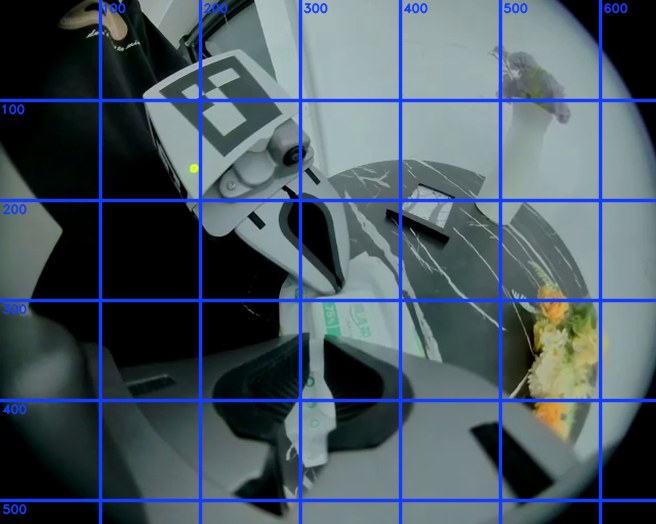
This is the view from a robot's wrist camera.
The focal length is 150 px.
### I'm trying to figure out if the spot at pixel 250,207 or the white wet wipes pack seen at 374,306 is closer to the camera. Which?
spot at pixel 250,207

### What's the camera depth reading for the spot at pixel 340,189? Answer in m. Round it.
0.34

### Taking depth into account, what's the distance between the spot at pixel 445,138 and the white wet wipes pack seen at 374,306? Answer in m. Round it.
0.57

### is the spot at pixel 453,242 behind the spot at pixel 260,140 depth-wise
yes

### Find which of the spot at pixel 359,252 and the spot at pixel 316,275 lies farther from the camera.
spot at pixel 359,252

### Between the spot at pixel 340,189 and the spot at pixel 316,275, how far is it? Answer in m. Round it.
0.28

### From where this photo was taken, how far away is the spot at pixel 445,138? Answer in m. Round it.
0.33

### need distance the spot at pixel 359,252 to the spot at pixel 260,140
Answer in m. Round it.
0.19

